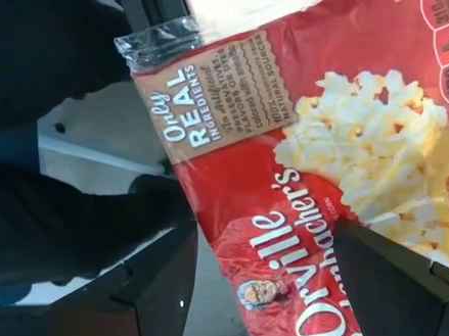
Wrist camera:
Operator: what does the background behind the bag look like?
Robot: it's a dim area with dark shapes on the left and what looks like a grey floor below.
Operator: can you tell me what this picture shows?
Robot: a red bag of orville redenbacher's popcorn is up close by the dark gripper jaws, with dark shapes and a grey floor behind it.
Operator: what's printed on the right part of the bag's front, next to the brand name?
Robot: there's a picture of fluffy, pale yellow popcorn on it.
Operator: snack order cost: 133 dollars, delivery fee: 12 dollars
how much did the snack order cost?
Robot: 133 dollars
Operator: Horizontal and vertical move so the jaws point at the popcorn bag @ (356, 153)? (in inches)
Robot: The planar move that aligns the end effector with the popcorn bag @ (356, 153) is 1.0 inches to the right and 1.1 inches up.
